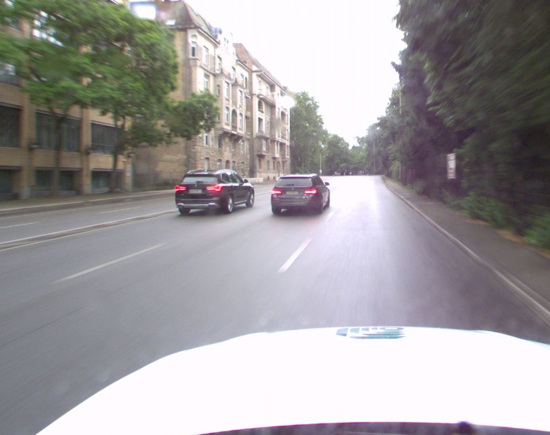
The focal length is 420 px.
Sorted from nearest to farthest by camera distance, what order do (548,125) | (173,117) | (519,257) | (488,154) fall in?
(548,125) < (519,257) < (488,154) < (173,117)

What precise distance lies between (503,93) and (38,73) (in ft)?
86.6

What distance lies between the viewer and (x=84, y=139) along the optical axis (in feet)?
130

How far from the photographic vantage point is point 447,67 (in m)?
9.25

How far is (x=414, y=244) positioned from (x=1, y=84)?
109ft

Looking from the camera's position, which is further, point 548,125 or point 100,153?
point 100,153

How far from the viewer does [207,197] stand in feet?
48.7

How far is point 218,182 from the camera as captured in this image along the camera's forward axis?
49.2 ft

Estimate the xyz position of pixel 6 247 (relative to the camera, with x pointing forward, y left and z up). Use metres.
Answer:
(10.20, 5.34, -0.54)

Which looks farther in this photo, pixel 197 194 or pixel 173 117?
pixel 173 117

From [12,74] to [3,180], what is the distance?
8499mm

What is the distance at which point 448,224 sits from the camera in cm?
968

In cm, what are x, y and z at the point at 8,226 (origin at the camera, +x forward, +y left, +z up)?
(1496, 784, -16)

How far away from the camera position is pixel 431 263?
21.3 ft

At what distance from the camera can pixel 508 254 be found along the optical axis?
19.6ft

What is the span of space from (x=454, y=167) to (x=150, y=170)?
4317 centimetres

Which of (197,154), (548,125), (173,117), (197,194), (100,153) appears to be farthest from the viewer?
(197,154)

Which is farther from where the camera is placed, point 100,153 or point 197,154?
point 197,154

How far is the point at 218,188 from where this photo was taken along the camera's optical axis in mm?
15120

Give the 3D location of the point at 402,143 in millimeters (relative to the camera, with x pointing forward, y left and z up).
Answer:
(19746, -6428, 3597)

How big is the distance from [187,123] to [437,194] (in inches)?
984

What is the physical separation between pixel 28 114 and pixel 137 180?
18207mm

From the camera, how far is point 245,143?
6606cm
